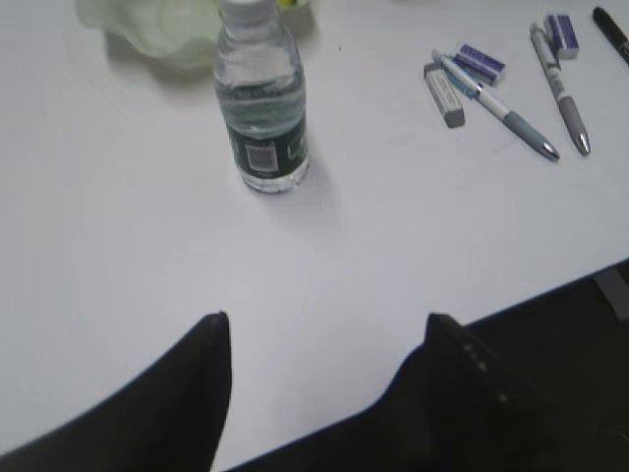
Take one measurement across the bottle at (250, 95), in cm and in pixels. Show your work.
Physical size ≈ 5.3 cm
Opposite edges: (218, 98), (304, 92)
Size in pixels = √((304 − 218)² + (98 − 92)²) = 86 px
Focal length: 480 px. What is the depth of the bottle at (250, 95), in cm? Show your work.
Depth = focal length × physical size / size in pixels = 480 × 5.3 / 86 = 29.6 cm
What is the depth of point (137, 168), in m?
0.407
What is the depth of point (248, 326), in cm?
34.4
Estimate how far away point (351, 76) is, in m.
0.450
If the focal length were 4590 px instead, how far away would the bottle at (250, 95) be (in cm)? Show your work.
Depth = focal length × physical size / size in pixels = 4590 × 5.3 / 86 = 282.9 cm
